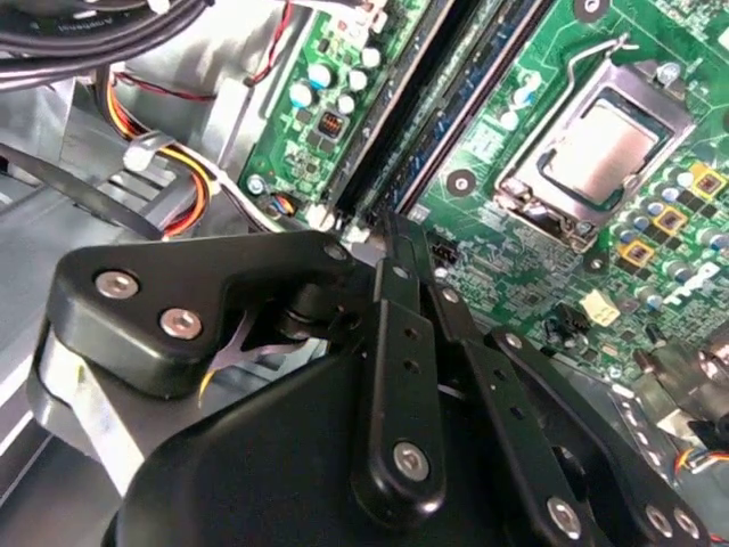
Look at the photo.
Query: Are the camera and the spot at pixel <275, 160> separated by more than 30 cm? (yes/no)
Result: No.
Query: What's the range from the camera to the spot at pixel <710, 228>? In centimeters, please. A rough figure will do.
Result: Roughly 19 cm.
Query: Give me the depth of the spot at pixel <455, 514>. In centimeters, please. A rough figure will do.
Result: Roughly 7 cm.
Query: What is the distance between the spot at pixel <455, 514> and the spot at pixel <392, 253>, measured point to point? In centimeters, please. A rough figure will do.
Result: Roughly 8 cm.
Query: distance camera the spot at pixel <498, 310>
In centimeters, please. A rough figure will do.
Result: Roughly 22 cm.
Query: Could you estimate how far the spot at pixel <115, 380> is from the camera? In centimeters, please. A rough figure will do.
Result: Roughly 7 cm.
